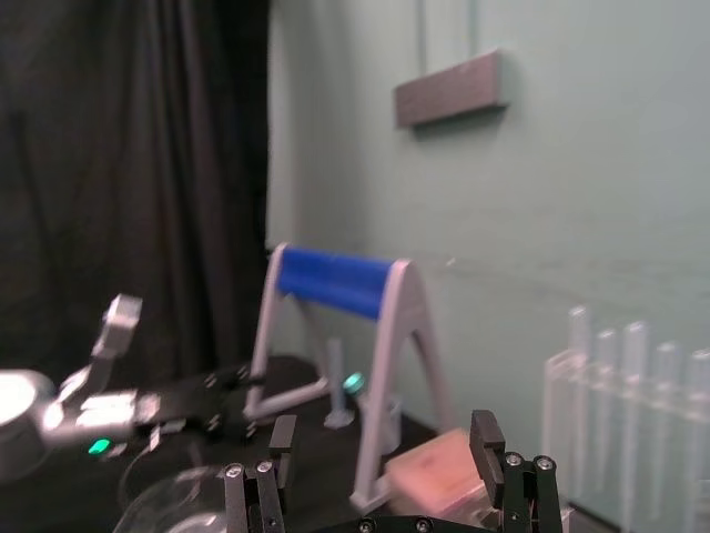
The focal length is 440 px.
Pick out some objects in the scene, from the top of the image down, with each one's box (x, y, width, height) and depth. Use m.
1. black curtain: [0, 0, 268, 385], 1.141 m
2. gray wall box: [395, 51, 112, 77], 0.765 m
3. white stand with blue cover: [244, 244, 210, 269], 0.480 m
4. clear test tube: [569, 306, 21, 193], 0.393 m
5. clear test tube: [619, 322, 29, 211], 0.366 m
6. clear test tube: [596, 329, 21, 162], 0.383 m
7. pink box: [386, 429, 104, 94], 0.456 m
8. clear glass bowl: [113, 466, 113, 67], 0.364 m

